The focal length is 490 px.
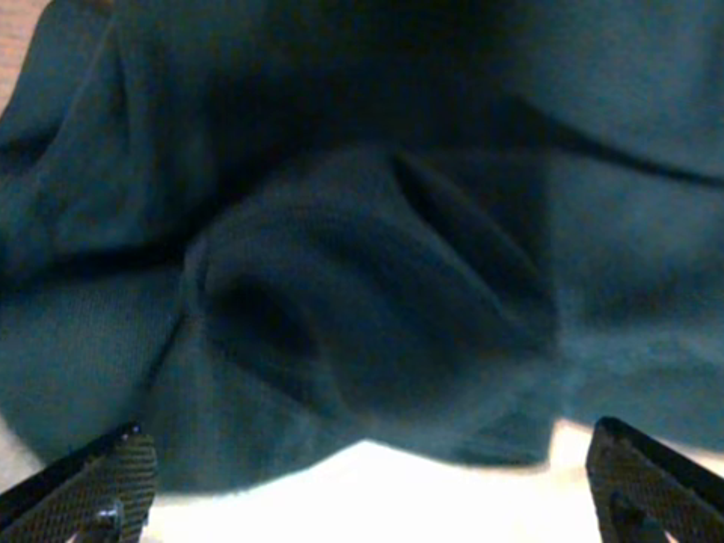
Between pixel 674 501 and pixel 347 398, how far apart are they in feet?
0.419

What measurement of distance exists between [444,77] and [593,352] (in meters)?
0.122

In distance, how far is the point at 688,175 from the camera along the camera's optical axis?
0.191 m

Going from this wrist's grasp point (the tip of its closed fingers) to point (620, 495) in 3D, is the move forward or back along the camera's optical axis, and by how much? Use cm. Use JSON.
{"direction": "back", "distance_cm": 2.0}

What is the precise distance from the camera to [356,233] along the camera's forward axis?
6.73 inches

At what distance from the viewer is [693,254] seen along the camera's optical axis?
19.4 centimetres

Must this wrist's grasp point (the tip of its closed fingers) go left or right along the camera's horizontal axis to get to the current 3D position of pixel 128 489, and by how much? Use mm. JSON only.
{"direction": "left", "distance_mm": 41}

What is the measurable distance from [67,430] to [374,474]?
11.7 centimetres

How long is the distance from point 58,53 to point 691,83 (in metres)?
0.226

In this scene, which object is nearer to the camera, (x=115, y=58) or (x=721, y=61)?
(x=115, y=58)

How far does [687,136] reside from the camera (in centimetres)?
18.7

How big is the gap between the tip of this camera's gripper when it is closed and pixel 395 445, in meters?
0.107

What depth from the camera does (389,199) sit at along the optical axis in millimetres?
172

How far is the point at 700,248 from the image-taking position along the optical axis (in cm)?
19.4

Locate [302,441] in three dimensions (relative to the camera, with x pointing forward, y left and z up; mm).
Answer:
(185, 23, -64)

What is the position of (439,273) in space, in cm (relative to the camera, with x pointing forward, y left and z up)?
(17.9, -2.8, -0.1)

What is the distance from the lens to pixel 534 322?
18.9 cm

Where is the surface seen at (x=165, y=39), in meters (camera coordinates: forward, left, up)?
(0.157, 0.063, 0.074)

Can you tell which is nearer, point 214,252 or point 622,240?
point 214,252

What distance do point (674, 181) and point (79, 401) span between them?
0.235 m

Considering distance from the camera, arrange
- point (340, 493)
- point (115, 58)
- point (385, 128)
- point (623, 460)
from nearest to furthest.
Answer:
point (623, 460), point (115, 58), point (385, 128), point (340, 493)

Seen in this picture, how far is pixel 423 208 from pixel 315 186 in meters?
0.040

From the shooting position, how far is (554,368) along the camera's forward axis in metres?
0.195

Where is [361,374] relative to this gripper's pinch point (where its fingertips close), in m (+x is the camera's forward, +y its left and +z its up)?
(0.086, -0.001, -0.004)

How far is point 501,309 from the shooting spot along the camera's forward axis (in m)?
0.186

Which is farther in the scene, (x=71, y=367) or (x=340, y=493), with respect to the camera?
(x=340, y=493)

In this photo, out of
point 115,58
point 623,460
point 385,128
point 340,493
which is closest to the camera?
point 623,460
